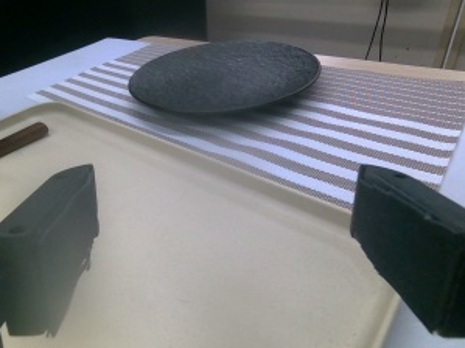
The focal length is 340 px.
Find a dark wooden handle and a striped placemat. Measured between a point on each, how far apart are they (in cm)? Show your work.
Dark wooden handle: at (28, 134), depth ≈ 32.5 cm
Striped placemat: at (378, 118), depth ≈ 29.0 cm
Offset in the image plane ≈ 31.9 cm
Depth offset = 32.5 - 29.0 = 3.5 cm
Straight-line distance = √(offset in the image plane² + depth offset²) = √(31.9² + 3.5²) = 32.1 cm
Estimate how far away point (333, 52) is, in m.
1.423
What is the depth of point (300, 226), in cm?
19.7
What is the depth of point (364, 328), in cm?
14.4
